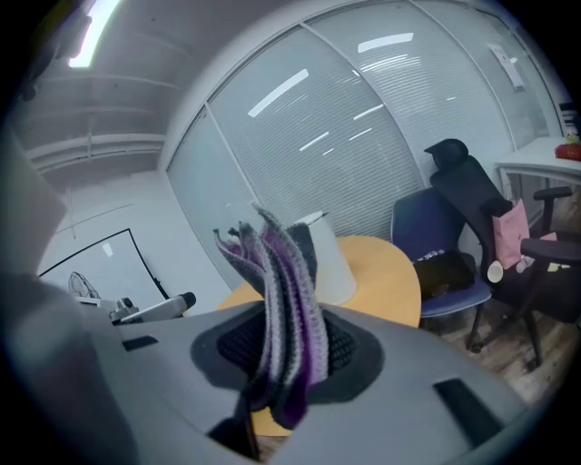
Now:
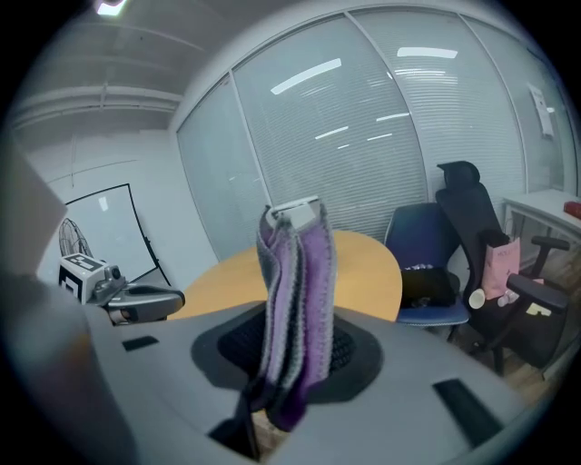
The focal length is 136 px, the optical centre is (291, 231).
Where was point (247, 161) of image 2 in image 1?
[239, 186]
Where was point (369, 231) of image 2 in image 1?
[374, 230]
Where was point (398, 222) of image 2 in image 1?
[400, 215]
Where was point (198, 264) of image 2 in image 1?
[211, 295]
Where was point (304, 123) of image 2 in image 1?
[285, 138]
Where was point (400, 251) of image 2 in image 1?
[408, 243]
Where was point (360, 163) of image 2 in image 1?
[348, 164]
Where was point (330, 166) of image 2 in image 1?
[320, 174]
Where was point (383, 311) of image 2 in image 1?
[406, 309]
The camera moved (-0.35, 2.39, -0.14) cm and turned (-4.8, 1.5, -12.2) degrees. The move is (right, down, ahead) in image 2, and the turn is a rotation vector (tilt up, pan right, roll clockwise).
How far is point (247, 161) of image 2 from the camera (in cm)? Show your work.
Match in image 1: (239, 186)
Lens distortion: too large to triangulate
Depth by eye ≈ 101.0 cm
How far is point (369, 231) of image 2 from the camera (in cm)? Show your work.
Match in image 1: (374, 230)
Lens distortion: too large to triangulate
Depth by eye ≈ 84.5 cm
